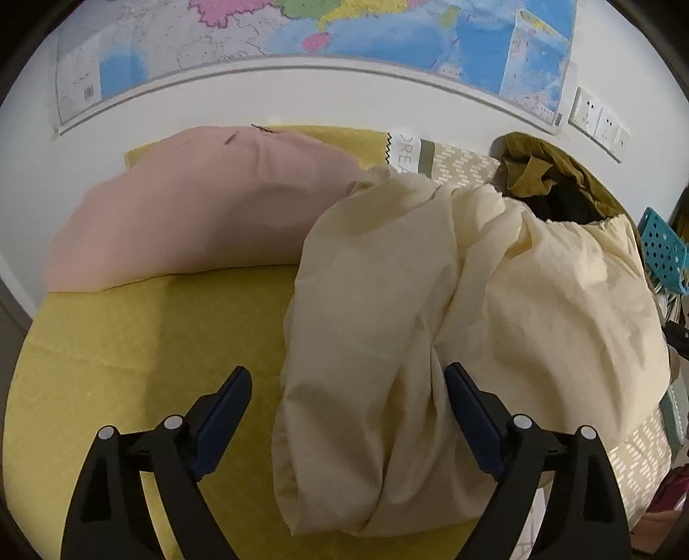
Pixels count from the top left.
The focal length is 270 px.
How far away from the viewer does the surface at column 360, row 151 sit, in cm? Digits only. 29.3
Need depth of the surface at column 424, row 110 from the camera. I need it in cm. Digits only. 26.7
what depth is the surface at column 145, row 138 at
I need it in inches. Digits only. 9.0
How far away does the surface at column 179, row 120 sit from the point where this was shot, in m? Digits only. 0.228
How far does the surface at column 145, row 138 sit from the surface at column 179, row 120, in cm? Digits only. 6.0
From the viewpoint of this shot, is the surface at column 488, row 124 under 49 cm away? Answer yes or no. yes
